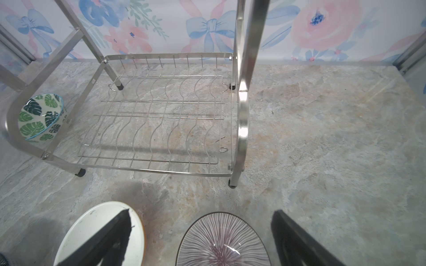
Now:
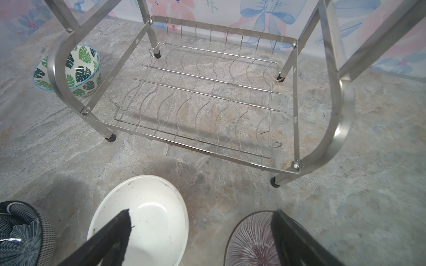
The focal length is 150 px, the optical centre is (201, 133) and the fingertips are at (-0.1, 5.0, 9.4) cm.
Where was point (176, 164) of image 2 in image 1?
[142, 185]
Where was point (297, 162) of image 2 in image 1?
[231, 163]
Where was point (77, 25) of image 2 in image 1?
[25, 85]
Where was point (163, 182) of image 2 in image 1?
[122, 206]
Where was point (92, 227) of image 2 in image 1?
[56, 262]
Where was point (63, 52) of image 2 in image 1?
[14, 110]
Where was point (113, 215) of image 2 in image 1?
[78, 246]
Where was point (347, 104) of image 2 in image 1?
[244, 110]
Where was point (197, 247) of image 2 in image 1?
[164, 260]
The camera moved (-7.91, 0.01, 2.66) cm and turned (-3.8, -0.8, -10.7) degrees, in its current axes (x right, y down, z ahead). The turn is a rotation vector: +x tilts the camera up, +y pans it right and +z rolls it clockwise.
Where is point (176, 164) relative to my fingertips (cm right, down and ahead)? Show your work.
In image 1: (142, 185)
Lens distortion: small
Corrected for the turn = (142, 185) rotated by (3.8, 0.8, 10.7) degrees = (138, 163)
Disparity in x = 138 - 176 = -38 px
Pixels from centre = 138 - 201 = -63 px
Depth = (focal length * move right - pixels from centre * move ahead) / disparity = (150 * (-7.91) - (-63) * 2.66) / (-38) = (-1186.5 - (-167.58)) / (-38) = -1018.92 / (-38) = 26.8 cm
Right of the camera: about -4.5 cm
Down from the camera: about 5.3 cm
Offset = (right, down, depth) - fingertips = (-4.5, 5.3, 26.8) - (-0.1, 5.0, 9.4) = (-4.4, 0.3, 17.4) cm
Between the fingers? no
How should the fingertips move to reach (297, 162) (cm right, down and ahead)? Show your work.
In image 1: (231, 163)
Lens distortion: small
Corrected for the turn = (231, 163) rotated by (3.8, 0.8, 10.7) degrees = (228, 158)
Disparity in x = 228 - 297 = -69 px
Pixels from centre = 228 - 201 = 27 px
Depth = (focal length * move right - pixels from centre * move ahead) / disparity = (150 * (-7.91) - 27 * 2.66) / (-69) = (-1186.5 - 71.82) / (-69) = -1258.32 / (-69) = 18.2 cm
Right of the camera: about 11.7 cm
Down from the camera: about 3.4 cm
Offset = (right, down, depth) - fingertips = (11.7, 3.4, 18.2) - (-0.1, 5.0, 9.4) = (11.8, -1.6, 8.8) cm
Between the fingers? no
